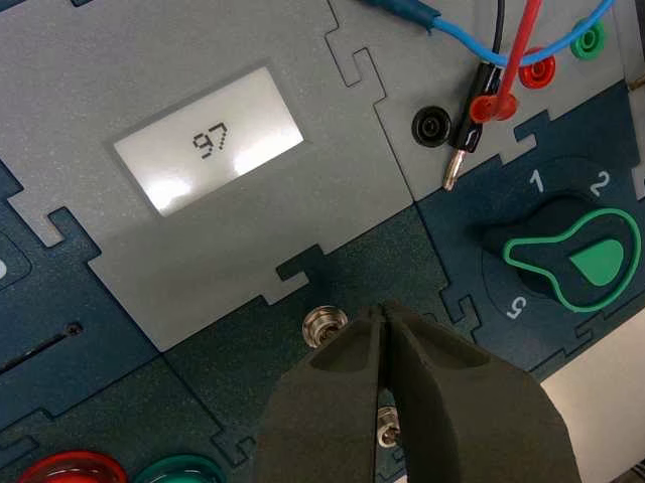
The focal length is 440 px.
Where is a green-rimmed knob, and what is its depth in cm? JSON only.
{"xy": [571, 249], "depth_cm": 16.1}
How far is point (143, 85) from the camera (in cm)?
12.1
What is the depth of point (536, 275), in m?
0.167
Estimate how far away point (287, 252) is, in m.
0.148
